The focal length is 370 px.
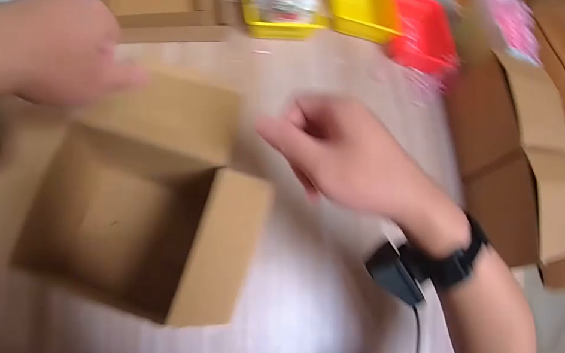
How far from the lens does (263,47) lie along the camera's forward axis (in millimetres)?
544

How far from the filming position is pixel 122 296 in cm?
39.2

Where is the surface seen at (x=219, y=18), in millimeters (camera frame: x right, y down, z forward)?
(-86, -238, 520)

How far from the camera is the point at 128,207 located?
0.417m

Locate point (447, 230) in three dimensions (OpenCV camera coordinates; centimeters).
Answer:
(12.1, 3.8, 24.6)

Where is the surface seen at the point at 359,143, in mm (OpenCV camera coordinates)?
(54, -22, 255)

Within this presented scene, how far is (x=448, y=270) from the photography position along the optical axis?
25.9cm

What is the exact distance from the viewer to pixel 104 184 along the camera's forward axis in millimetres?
416

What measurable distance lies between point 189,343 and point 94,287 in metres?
0.133

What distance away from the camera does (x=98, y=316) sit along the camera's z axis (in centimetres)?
37.8

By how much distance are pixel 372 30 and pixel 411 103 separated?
13.7 cm

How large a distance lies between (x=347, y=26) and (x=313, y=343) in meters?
0.490

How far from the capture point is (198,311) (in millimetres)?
275

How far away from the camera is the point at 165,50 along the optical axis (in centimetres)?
50.5

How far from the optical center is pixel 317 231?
1.593 ft
